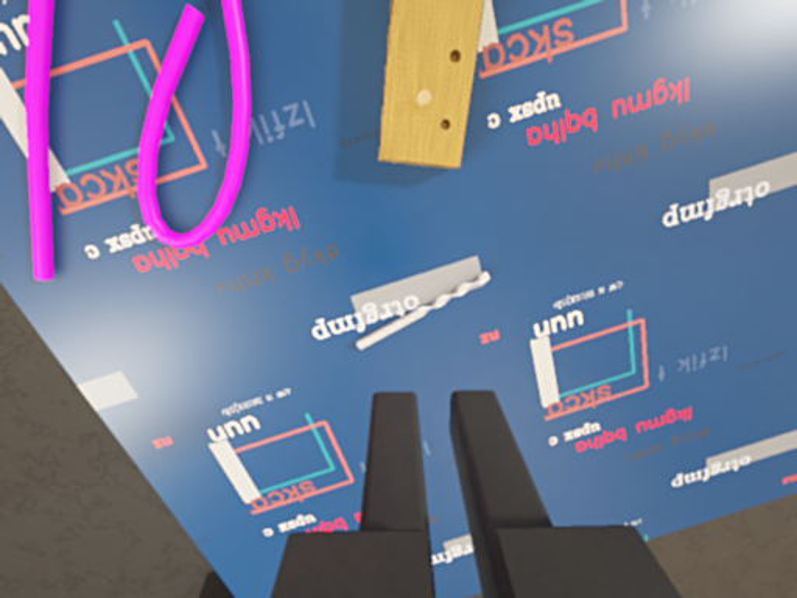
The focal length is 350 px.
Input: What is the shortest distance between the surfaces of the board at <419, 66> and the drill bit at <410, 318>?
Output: about 0.050 metres
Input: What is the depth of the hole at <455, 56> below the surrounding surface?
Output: about 0.006 metres
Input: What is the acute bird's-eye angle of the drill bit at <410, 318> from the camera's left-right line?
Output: about 28 deg
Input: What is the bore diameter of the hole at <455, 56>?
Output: about 0.004 metres
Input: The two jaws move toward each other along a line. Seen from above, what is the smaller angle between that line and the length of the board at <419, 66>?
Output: about 83 deg
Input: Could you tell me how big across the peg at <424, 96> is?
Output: about 0.004 metres
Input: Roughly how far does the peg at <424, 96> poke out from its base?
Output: about 0.006 metres
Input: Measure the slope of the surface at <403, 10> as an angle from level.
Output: about 0 deg
